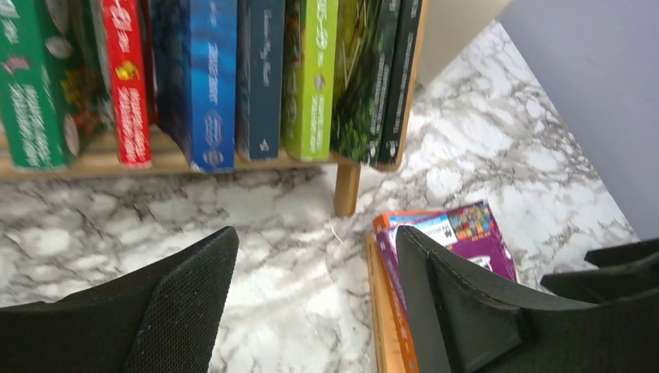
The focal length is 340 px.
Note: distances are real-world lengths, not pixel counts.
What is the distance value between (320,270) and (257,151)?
15.7 cm

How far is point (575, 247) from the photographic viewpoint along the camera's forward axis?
514 mm

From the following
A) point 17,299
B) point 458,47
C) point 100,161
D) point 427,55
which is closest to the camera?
point 100,161

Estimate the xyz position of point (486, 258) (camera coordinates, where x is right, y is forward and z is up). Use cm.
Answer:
(15.2, 33.3, -6.7)

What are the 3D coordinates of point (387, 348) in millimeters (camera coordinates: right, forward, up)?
(51, 312, -147)

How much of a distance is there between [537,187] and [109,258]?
580 mm

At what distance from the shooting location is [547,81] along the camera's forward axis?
0.71 meters

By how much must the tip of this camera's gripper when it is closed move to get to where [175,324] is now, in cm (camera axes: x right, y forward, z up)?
(-3.4, -6.1, -1.7)

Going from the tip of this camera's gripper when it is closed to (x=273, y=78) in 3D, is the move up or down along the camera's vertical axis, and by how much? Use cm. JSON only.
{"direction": "up", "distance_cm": 9.1}

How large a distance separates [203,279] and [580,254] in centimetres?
58.7

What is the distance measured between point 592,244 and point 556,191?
9.8 centimetres

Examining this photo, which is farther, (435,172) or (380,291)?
(435,172)

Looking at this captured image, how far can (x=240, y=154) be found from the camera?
0.24 m

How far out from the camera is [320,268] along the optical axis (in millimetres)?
340

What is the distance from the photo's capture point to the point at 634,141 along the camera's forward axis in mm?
601

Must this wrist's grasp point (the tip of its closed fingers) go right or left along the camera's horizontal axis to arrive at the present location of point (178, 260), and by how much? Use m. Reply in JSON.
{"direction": "left", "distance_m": 0.039}

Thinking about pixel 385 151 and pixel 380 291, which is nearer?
pixel 385 151

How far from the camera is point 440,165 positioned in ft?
1.55

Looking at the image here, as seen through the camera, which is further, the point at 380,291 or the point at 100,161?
the point at 380,291

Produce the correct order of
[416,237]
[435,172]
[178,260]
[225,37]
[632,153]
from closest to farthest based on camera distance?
[178,260], [416,237], [225,37], [435,172], [632,153]

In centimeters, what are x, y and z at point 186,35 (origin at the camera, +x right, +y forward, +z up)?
(-7.9, 18.0, 8.4)

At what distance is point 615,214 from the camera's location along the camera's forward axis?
59.5 centimetres

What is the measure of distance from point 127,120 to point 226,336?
19.1 centimetres

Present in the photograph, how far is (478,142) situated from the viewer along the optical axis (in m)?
0.53

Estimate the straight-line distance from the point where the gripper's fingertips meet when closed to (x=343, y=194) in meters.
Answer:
0.21

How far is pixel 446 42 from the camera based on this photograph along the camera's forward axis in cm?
38.2
